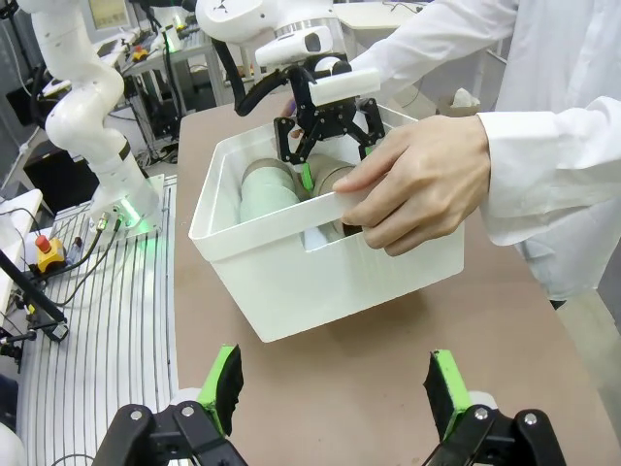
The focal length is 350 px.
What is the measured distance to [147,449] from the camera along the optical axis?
77mm

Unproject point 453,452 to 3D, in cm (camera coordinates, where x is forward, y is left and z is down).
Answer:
(7.3, -3.7, 5.4)

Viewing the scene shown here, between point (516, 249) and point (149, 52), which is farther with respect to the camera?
point (149, 52)

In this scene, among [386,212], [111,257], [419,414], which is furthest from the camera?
[111,257]

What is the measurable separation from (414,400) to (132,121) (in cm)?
250.6

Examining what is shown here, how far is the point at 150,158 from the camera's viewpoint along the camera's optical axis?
2.42m

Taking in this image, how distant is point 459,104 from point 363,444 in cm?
238.1

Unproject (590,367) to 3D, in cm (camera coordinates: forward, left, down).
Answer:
(116.4, -128.9, 57.0)

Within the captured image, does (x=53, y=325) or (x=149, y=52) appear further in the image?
(x=149, y=52)

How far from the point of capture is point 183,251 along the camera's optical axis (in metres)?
0.62

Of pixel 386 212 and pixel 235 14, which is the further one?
pixel 235 14

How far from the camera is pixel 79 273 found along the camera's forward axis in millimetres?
781

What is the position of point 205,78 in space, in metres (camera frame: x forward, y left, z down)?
(2.635, 0.896, -1.402)

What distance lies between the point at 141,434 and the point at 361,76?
0.36 m

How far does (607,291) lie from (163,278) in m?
2.07

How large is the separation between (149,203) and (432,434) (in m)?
0.84

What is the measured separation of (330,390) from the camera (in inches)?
17.31

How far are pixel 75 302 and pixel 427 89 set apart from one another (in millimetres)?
3081

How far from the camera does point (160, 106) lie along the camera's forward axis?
2.29 meters

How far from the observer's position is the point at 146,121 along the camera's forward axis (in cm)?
218.0

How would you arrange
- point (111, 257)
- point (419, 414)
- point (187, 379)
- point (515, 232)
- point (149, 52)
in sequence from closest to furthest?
point (515, 232) → point (419, 414) → point (187, 379) → point (111, 257) → point (149, 52)

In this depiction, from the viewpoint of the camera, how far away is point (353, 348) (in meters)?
0.48

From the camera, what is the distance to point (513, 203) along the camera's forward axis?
0.886 feet
